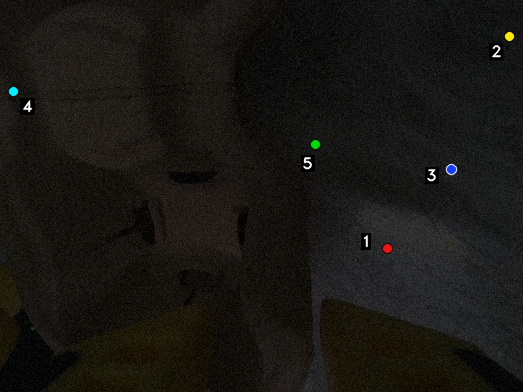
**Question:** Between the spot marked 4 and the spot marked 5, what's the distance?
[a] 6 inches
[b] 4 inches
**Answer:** b

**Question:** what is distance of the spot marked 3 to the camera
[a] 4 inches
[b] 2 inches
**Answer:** a

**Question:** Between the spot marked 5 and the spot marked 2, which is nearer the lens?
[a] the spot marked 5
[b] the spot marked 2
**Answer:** b

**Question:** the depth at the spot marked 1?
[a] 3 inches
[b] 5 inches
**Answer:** b

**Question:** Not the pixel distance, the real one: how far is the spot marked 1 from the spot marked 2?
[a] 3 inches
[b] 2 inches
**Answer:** a

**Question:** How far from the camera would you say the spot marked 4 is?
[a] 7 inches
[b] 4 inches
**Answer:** b

